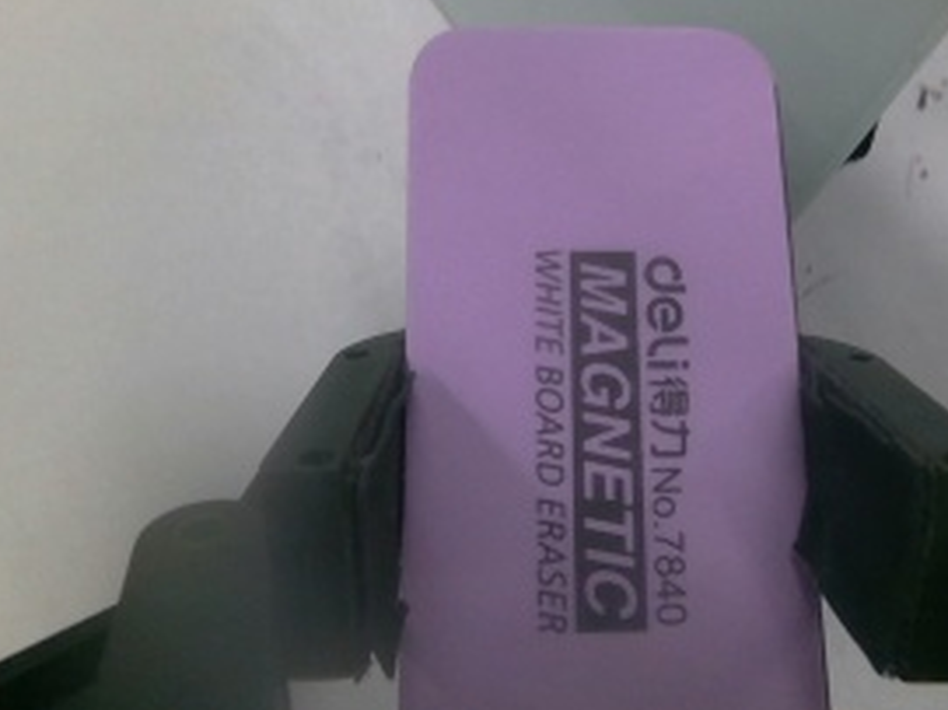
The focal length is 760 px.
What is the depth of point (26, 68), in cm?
21.2
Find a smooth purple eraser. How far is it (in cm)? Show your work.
Location: (610, 634)
Endpoints: (414, 395), (799, 395)
Size in pixels = 799 - 414 = 385 px
Physical size ≈ 4.4 cm
Distance = focal length × physical size / size in pixels = 760 × 4.4 / 385 = 8.7 cm
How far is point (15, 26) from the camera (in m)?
0.220
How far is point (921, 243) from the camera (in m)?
0.179
